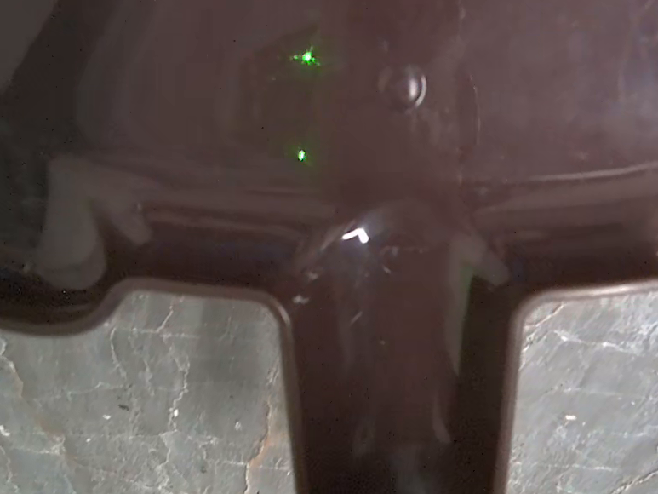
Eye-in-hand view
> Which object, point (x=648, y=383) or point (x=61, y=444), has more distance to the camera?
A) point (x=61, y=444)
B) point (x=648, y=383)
A) point (x=61, y=444)
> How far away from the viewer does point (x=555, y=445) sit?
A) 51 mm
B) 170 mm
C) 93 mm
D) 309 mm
B) 170 mm
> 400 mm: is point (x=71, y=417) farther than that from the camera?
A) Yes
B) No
B) No
